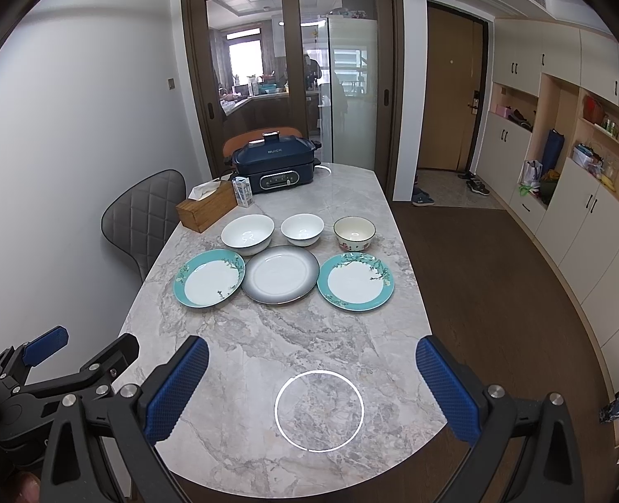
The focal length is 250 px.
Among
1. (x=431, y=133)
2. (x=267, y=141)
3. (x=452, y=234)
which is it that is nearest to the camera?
(x=267, y=141)

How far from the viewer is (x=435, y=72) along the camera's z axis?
6.906 feet

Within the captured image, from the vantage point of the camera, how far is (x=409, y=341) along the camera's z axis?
0.485m

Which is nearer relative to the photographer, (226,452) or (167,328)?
(226,452)

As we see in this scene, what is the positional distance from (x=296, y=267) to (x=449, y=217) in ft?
6.523

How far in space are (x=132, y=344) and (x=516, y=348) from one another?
1782 millimetres

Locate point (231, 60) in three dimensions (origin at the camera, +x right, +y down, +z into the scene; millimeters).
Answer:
(-603, -1496, 1489)

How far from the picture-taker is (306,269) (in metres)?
0.654

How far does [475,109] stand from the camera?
2336 millimetres

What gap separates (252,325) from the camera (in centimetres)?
54.5

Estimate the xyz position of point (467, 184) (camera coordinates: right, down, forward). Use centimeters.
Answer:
(195.9, -86.5, 264.9)

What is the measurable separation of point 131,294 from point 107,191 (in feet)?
1.796

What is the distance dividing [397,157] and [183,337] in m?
2.033

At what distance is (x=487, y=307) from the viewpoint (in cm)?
135.2

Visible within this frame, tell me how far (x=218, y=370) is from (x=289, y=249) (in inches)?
14.96

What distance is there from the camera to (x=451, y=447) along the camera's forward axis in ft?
2.582

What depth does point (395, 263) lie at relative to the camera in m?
0.662

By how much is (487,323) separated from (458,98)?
264.0 cm

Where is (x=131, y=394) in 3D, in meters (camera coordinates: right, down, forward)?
(-0.066, 0.051, 0.065)

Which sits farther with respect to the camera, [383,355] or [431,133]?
[431,133]

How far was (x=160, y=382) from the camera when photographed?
0.249 feet

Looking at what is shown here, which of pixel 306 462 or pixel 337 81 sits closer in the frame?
pixel 306 462

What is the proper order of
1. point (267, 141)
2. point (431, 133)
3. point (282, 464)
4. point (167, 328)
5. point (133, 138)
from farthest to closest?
point (431, 133), point (133, 138), point (267, 141), point (167, 328), point (282, 464)
